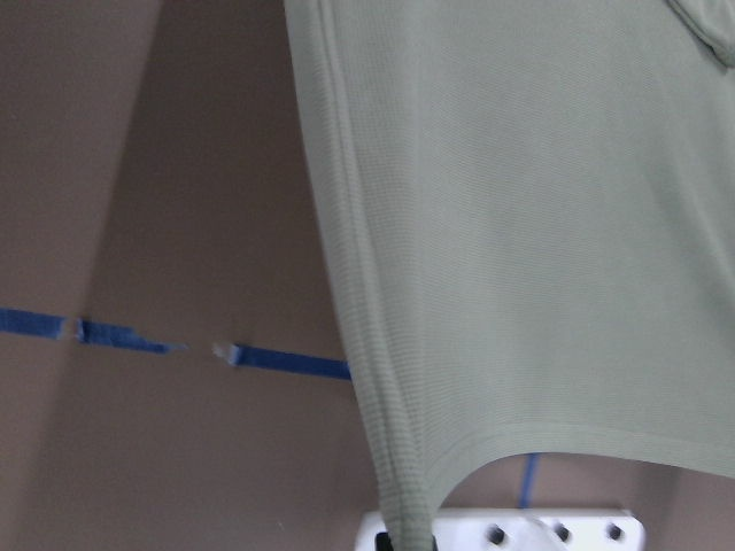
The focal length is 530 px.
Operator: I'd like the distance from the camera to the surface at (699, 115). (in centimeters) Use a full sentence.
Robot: The estimated depth of the surface at (699, 115) from the camera is 41.1 centimetres.
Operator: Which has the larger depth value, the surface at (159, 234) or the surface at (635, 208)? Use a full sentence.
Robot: Checking the surface at (159, 234) against the surface at (635, 208), the farther from the camera turns out to be the surface at (635, 208).
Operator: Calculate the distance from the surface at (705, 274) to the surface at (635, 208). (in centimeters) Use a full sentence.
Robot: Going straight from the surface at (705, 274) to the surface at (635, 208) covers 8.6 centimetres.
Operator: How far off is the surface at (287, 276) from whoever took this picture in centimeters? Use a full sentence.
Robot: In camera coordinates, the surface at (287, 276) has a depth of 28.1 centimetres.
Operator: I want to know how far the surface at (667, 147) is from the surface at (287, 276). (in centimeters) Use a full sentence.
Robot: The surface at (667, 147) and the surface at (287, 276) are 30.2 centimetres apart.
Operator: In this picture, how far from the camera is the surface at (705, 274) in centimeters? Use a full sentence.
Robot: In this image, the depth of the surface at (705, 274) is roughly 40.4 centimetres.
